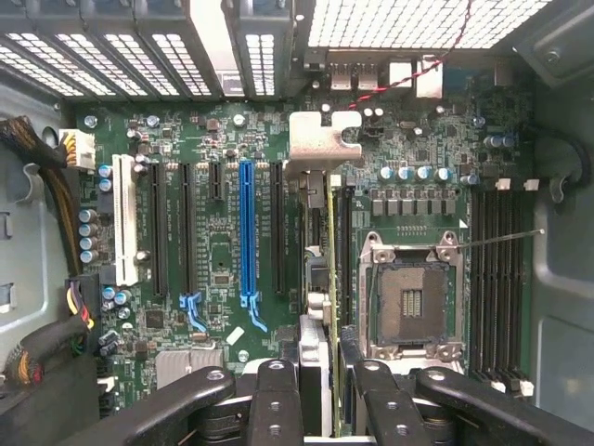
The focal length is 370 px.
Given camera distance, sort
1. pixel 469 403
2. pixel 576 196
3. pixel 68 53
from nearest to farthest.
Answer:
pixel 469 403 < pixel 68 53 < pixel 576 196

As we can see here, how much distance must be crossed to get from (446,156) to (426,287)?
0.095 meters

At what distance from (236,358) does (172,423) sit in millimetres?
184

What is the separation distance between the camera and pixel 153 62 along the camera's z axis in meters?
0.185

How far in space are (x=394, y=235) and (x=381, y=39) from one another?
0.127m

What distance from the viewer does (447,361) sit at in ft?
0.850

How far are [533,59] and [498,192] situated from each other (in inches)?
3.52

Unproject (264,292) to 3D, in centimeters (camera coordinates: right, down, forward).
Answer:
(-2.2, 4.5, 25.8)

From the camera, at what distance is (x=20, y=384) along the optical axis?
185 millimetres

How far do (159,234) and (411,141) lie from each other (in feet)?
0.612

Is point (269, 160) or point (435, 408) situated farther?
point (269, 160)

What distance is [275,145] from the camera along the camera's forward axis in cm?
25.5

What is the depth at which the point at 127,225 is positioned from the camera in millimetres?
239

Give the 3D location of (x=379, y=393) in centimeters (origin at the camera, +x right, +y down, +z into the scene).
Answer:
(2.1, 4.1, 9.1)

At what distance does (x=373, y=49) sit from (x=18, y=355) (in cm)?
25.9

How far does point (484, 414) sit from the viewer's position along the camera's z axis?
0.283 feet

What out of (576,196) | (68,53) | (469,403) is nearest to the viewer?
(469,403)

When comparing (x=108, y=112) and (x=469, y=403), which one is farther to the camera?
(x=108, y=112)

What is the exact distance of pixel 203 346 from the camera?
259mm

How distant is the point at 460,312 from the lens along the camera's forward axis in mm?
266

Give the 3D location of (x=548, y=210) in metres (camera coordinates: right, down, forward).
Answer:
(0.181, -0.012, 0.258)

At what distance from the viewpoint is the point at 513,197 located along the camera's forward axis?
0.261 metres
